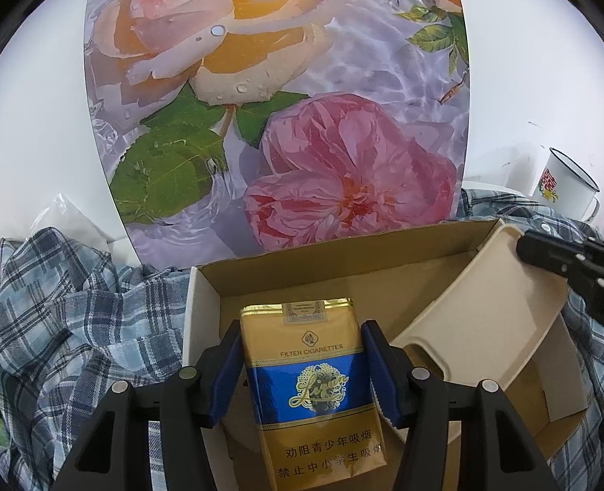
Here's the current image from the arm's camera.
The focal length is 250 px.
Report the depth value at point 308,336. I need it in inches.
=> Roughly 3.9in from the viewpoint.
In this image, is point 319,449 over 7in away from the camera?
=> No.
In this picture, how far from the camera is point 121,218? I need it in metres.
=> The camera is 0.163m from point 121,218.
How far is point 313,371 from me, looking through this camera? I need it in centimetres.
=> It's roughly 9.1cm from the lens.
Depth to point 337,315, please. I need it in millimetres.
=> The camera is 107mm from point 337,315.
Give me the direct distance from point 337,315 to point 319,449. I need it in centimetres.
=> 6.0cm
